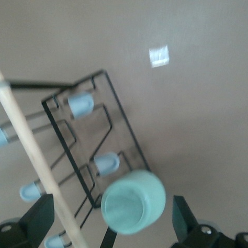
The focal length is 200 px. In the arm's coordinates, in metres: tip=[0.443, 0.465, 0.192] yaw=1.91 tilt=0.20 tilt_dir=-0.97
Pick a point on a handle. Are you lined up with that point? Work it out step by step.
Handle: at (39, 156)
Going straight down, the gripper lands at: (142, 141)
Gap right in the image ≈ -0.076 m
Gap up in the image ≈ 0.027 m, ignoring height (the point only appears below the landing spot because of the viewpoint)
Image right, in the arm's axes = (cos(yaw), sin(yaw)) = (cos(1.91), sin(1.91)) = (-0.333, 0.943)
Image up, in the arm's axes = (-sin(yaw), cos(yaw)) = (-0.943, -0.333)
Move = gap right · image right + gap up · image up = -0.076 · (-0.333, 0.943) + 0.027 · (-0.943, -0.333) = (0.000, -0.081) m
New position = tip + move = (0.443, 0.465) + (0.000, -0.081) = (0.443, 0.384) m
Length of the move = √(0.000² + (-0.081)²) = 0.081 m
Lined up (within 0.02 m)? 0.081 ≥ 0.02, so no
